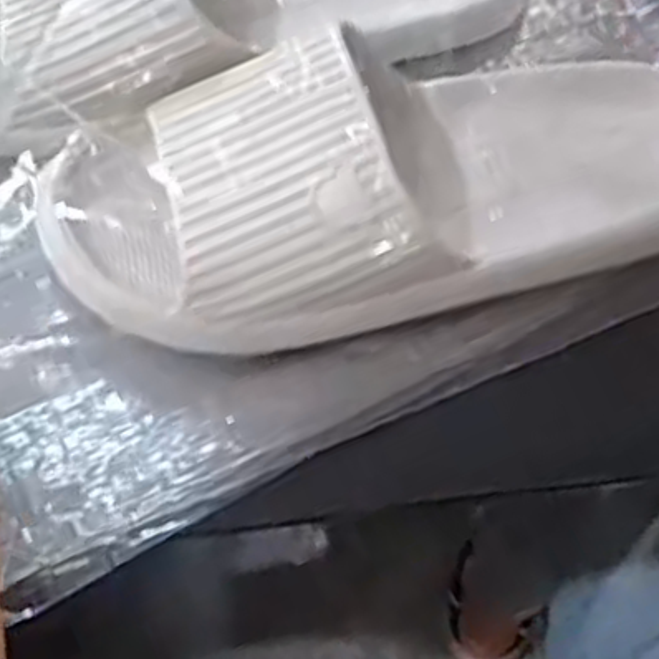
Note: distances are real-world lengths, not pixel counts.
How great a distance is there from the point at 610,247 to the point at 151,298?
185 mm

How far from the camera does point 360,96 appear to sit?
41.3 cm

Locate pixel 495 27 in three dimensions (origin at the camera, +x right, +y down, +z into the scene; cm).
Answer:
(7.7, -14.0, 51.6)

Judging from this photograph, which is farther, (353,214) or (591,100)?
(591,100)

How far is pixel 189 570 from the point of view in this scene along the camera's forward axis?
1.165 metres

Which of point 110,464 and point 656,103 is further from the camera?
point 656,103

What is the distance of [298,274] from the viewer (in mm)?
420

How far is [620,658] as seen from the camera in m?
0.665

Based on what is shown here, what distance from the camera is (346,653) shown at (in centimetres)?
117.6

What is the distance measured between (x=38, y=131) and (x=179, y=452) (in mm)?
145

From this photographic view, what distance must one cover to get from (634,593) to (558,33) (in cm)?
34.5

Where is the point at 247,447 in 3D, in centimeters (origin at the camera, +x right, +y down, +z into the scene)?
(-3.2, 4.6, 43.6)

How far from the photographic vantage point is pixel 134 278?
43.2 centimetres

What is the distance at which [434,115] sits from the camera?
475 millimetres

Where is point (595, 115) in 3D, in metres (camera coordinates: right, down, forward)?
(0.112, -0.091, 0.478)

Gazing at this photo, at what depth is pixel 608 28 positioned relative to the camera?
1.710ft

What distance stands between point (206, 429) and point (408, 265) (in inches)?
4.01

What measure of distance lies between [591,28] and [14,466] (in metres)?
0.324

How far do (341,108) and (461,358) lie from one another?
110mm

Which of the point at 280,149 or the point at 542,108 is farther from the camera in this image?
the point at 542,108

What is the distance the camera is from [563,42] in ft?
1.704
